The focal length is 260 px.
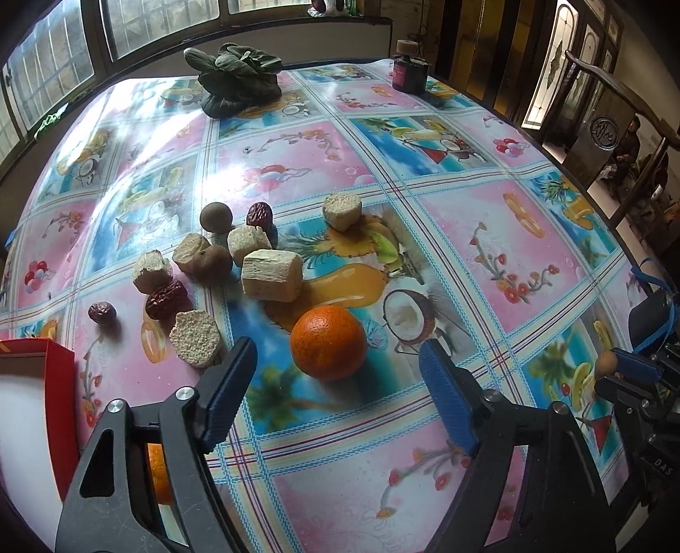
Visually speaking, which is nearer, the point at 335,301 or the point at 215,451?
the point at 215,451

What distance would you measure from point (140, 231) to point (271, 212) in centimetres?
12.6

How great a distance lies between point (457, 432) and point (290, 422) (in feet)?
0.26

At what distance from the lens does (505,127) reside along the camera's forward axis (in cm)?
27.2

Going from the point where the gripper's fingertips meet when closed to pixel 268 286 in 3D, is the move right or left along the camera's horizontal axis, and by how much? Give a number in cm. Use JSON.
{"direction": "left", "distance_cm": 3.5}

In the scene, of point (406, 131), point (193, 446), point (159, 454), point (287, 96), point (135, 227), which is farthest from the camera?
point (287, 96)

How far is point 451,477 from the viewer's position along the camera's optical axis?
95mm

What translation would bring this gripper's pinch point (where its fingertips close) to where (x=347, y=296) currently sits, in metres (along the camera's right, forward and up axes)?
(0.006, 0.019, 0.024)

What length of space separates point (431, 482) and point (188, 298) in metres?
0.17

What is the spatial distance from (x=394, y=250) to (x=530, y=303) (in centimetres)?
10.5

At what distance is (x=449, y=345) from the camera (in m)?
0.13

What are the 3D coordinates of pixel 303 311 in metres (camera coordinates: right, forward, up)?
(-0.019, 0.144, -0.018)

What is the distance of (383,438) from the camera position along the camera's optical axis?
4.28 inches

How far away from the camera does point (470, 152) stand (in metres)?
0.24

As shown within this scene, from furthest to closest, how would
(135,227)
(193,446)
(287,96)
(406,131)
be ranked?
1. (287,96)
2. (406,131)
3. (135,227)
4. (193,446)

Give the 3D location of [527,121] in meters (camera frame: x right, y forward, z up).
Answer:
(1.816, 1.670, 1.498)

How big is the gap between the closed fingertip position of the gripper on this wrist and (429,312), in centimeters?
5.8

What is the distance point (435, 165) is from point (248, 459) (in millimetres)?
266

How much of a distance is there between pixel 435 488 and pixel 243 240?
169mm

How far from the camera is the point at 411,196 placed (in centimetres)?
19.5

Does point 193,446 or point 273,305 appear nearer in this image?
point 193,446

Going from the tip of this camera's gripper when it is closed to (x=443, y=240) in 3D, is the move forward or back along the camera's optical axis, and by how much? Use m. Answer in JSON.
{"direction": "forward", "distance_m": 0.041}

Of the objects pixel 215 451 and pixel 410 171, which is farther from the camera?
pixel 410 171

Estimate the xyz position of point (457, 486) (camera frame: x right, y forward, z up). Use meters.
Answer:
(0.062, 0.091, -0.106)

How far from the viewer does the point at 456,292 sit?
15.0 cm

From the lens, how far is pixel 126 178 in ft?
0.73

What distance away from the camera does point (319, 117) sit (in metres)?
0.27
